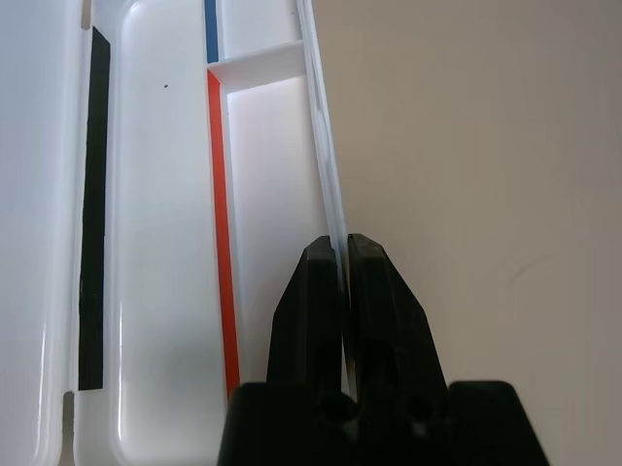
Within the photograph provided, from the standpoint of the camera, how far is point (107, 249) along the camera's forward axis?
13.7 centimetres

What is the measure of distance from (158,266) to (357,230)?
0.073 m

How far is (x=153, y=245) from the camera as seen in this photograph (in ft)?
0.454

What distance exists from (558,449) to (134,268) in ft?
0.491

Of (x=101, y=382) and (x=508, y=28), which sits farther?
(x=508, y=28)

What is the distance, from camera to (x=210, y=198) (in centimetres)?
14.1

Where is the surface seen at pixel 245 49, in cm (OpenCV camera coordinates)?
(-2.7, -7.6, 15.7)

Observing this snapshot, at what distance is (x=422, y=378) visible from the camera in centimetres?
6.9

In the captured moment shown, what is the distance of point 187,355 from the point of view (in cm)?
12.6

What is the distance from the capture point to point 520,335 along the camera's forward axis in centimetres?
12.9

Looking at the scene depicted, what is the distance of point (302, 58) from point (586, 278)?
130 millimetres

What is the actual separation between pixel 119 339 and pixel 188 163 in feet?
0.221

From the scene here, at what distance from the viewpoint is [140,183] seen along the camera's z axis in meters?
0.146

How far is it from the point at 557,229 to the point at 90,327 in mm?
164

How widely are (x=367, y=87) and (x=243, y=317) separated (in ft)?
0.358

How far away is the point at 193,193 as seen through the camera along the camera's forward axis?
0.468 feet

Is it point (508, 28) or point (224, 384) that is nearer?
point (224, 384)

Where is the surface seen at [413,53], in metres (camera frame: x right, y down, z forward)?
(0.045, -0.079, 0.168)

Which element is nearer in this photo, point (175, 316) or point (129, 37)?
point (175, 316)

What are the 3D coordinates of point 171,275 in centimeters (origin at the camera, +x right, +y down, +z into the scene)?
(-4.9, 1.4, 13.5)

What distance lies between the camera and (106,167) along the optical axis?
146mm
